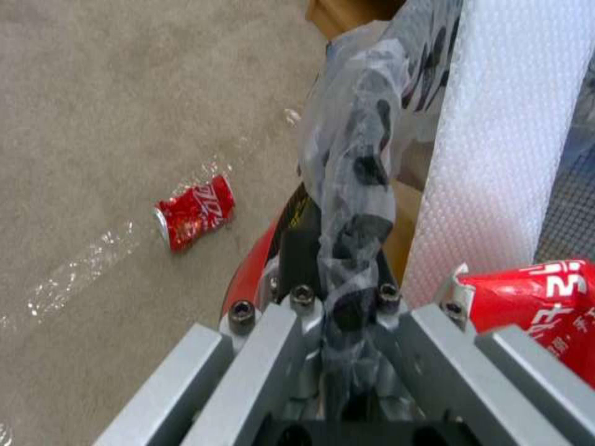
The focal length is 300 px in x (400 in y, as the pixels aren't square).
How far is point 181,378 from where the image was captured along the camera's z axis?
0.070 meters

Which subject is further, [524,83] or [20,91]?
[20,91]

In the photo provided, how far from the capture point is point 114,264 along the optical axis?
44.8 centimetres

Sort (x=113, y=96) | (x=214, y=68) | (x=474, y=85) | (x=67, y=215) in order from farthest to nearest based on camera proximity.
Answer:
(x=214, y=68) → (x=113, y=96) → (x=67, y=215) → (x=474, y=85)

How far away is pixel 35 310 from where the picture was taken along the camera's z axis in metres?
0.393

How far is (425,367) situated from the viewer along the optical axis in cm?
8.0

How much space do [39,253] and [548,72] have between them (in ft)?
1.815

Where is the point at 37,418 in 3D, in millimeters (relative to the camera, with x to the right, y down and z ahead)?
(-308, 175, 355)

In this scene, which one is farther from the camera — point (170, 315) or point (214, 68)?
point (214, 68)

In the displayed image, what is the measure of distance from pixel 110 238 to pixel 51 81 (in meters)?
0.252

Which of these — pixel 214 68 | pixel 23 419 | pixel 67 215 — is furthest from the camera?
pixel 214 68

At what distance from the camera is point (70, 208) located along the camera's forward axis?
45.5cm

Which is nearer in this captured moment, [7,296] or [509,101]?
[509,101]

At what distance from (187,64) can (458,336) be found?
0.685 metres

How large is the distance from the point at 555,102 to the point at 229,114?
1.900 feet

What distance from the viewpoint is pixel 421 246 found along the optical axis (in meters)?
0.129

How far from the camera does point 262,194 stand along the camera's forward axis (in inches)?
23.13

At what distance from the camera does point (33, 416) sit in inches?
13.97

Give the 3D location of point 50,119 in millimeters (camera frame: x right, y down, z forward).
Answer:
(-407, -125, 494)

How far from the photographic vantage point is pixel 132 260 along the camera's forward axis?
459mm

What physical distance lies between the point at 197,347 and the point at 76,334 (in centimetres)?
42.8

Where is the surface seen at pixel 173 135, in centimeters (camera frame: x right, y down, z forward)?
(-23.3, -12.0, 56.5)

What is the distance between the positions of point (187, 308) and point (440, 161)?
1.402ft
